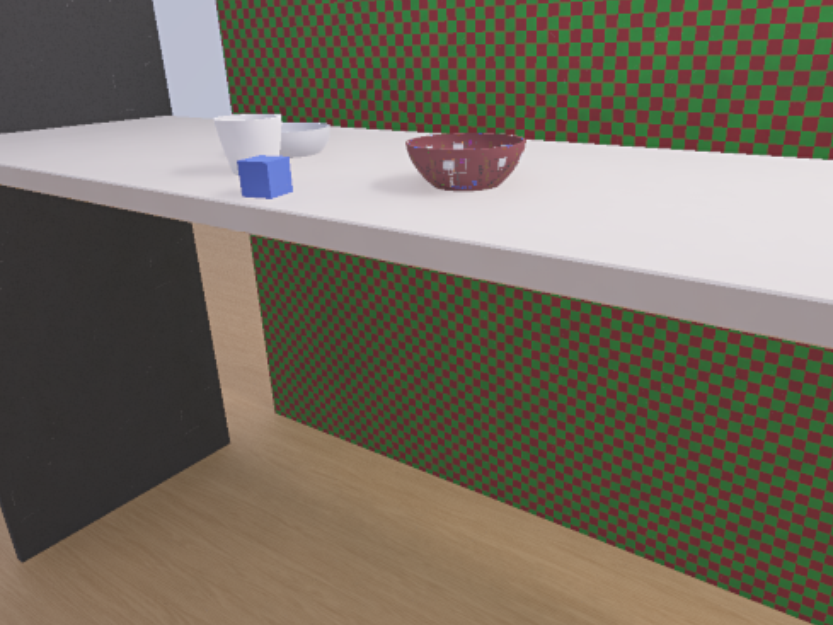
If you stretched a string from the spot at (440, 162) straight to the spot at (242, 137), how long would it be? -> about 26 cm
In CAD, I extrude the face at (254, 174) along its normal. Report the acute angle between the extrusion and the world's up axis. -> about 90°
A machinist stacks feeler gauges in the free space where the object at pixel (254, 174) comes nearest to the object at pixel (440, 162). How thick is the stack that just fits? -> about 12 cm
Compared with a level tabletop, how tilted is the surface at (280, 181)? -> about 90°
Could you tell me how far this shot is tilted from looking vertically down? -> about 68°
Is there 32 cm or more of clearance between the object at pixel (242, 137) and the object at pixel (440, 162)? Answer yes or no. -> no
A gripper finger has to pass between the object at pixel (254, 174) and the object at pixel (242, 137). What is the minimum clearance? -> about 8 cm
